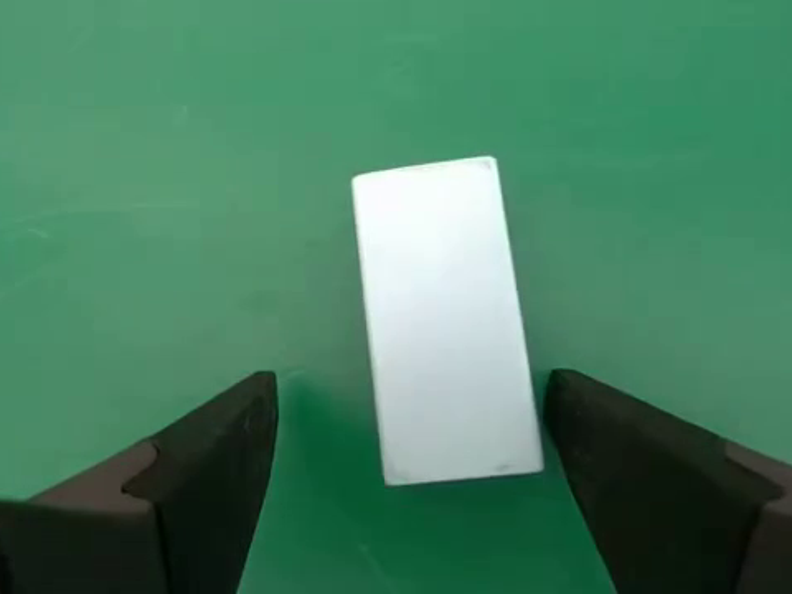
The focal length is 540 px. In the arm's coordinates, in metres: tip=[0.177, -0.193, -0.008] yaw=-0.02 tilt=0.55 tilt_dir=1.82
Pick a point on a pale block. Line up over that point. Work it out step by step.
Pale block: pixel (444, 319)
Spot straight below the gripper: (412, 390)
Gap right in the image ≈ 0.008 m
Gap up in the image ≈ 0.011 m
Image right, in the arm's axes = (cos(yaw), sin(yaw)) = (cos(-0.02), sin(-0.02)) = (1.000, -0.020)
Image up, in the arm's axes = (-sin(yaw), cos(yaw)) = (0.020, 1.000)
Move = gap right × image right + gap up × image up = 0.008 × (1.000, -0.020) + 0.011 × (0.020, 1.000) = (0.008, 0.011) m
Target = tip + move = (0.177, -0.193) + (0.008, 0.011) = (0.185, -0.182) m
Distance to move = √(0.008² + 0.011²) = 0.014 m
Lined up before moving (within 0.02 m)? 0.014 < 0.02, so yes
